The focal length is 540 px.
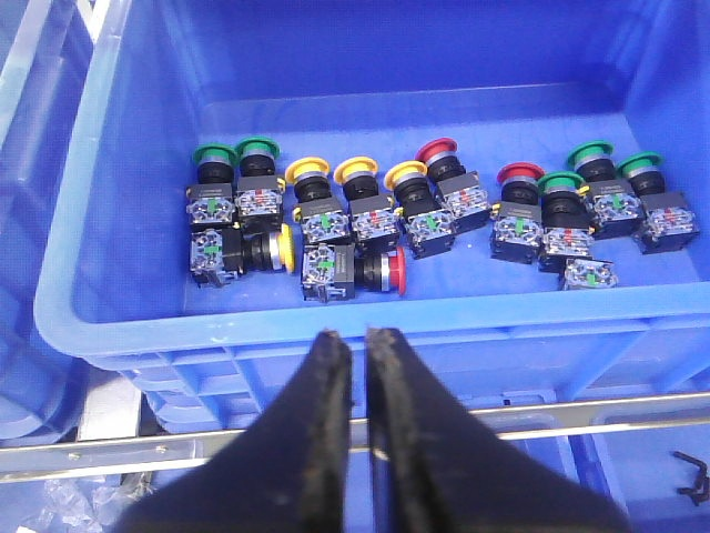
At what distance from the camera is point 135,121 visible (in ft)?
1.128

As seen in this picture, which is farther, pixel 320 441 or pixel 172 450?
pixel 172 450

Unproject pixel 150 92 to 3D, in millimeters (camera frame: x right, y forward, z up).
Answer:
(-141, 375, 102)

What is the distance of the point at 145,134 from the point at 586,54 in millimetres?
397

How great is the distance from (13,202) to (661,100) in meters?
0.478

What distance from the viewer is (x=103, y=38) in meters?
0.331

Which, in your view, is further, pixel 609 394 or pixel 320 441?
pixel 609 394

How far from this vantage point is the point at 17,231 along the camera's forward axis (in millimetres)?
307

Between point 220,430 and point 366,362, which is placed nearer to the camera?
point 366,362

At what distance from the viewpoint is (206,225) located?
0.417m

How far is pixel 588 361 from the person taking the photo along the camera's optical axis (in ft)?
1.019

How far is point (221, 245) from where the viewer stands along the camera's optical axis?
0.404 m

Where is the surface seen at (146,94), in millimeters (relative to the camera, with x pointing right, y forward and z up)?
(-141, 369, 99)

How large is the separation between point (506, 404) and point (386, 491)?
0.310 meters

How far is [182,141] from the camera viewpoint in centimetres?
44.2

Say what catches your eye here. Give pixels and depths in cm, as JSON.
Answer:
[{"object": "red button", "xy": [383, 270], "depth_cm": 39.4}]

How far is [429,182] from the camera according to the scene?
1.521ft

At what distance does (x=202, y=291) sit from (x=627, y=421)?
0.307 m
